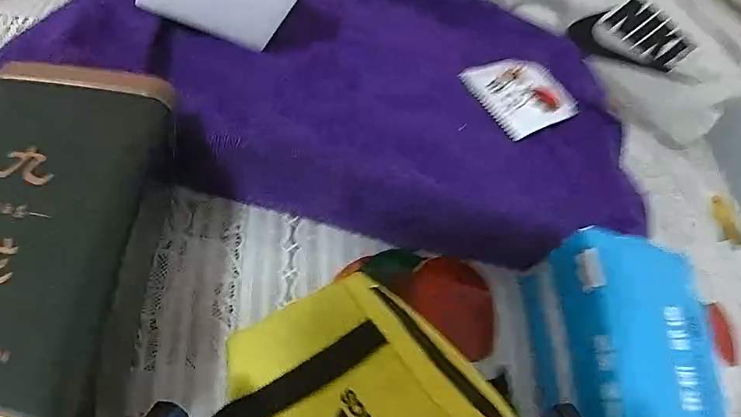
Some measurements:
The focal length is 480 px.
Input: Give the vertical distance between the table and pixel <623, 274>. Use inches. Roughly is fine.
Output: 2
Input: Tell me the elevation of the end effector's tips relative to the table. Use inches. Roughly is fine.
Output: 2
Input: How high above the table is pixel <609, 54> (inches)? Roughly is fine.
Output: 2
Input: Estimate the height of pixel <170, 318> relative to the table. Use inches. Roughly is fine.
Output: 0
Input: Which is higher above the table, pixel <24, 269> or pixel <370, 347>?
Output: pixel <24, 269>
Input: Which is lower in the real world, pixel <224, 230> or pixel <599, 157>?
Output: pixel <224, 230>
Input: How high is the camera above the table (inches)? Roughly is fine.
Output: 7
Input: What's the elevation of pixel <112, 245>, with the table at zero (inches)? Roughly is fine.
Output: 2
